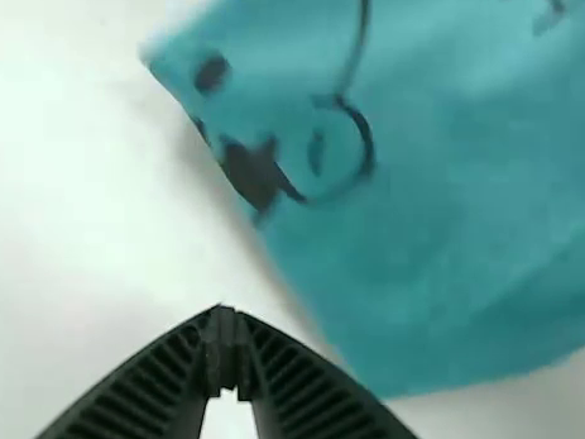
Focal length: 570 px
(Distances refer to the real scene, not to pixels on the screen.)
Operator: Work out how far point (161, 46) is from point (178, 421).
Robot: 0.132 metres
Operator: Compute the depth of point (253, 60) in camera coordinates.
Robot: 0.183 metres
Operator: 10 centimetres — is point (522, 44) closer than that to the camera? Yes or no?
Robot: no
